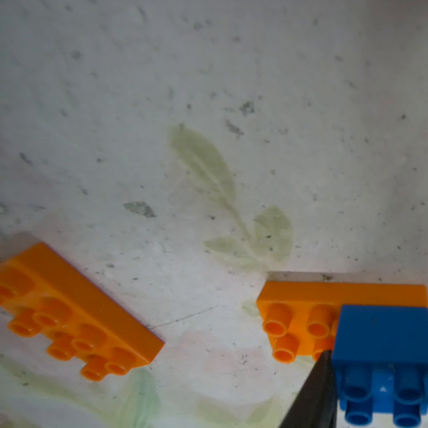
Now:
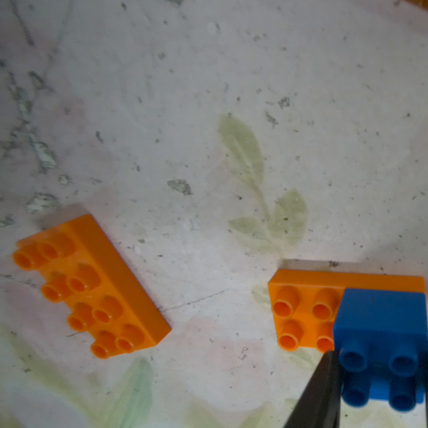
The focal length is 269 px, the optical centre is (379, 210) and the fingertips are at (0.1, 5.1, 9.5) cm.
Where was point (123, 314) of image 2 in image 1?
[107, 340]
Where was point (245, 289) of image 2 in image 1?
[234, 305]
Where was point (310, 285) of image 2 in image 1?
[303, 301]
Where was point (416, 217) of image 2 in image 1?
[416, 228]
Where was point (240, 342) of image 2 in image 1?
[238, 350]
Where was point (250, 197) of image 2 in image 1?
[224, 216]
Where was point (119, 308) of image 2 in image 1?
[102, 334]
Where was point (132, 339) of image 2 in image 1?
[122, 362]
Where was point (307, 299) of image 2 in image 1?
[301, 315]
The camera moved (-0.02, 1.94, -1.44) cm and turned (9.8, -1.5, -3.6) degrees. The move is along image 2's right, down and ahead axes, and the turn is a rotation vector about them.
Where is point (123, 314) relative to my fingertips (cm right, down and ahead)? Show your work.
Match in image 1: (107, 340)
Lens distortion: small
With the camera's turn undone = (107, 340) rotated by (-9.8, 1.5, 3.6) degrees = (86, 378)
Parallax in y = 378 - 314 = 64 px
Pixels from centre = 378 - 210 = 168 px
Depth = (focal length × move down - pixels from centre × move ahead) / parallax = (269 × 1.94 - 168 × (-1.44)) / 64 = (521.86 - (-241.92)) / 64 = 763.78 / 64 = 11.9 cm
Right of the camera ≈ -11.4 cm
Down from the camera ≈ 4.3 cm
Offset = (right, down, depth) - fingertips = (-11.4, 4.3, 11.9) - (0.1, 5.1, 9.5) = (-11.5, -0.8, 2.4) cm
Between the fingers? no
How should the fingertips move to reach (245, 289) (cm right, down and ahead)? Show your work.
Match in image 1: (234, 305)
Lens distortion: small
With the camera's turn undone = (234, 305) rotated by (-9.8, 1.5, 3.6) degrees = (225, 349)
Parallax in y = 349 - 289 = 60 px
Pixels from centre = 349 - 210 = 139 px
Depth = (focal length × move down - pixels from centre × move ahead) / parallax = (269 × 1.94 - 139 × (-1.44)) / 60 = (521.86 - (-200.16)) / 60 = 722.02 / 60 = 12.0 cm
Right of the camera ≈ -6.0 cm
Down from the camera ≈ 3.3 cm
Offset = (right, down, depth) - fingertips = (-6.0, 3.3, 12.0) - (0.1, 5.1, 9.5) = (-6.1, -1.8, 2.5) cm
Between the fingers? no
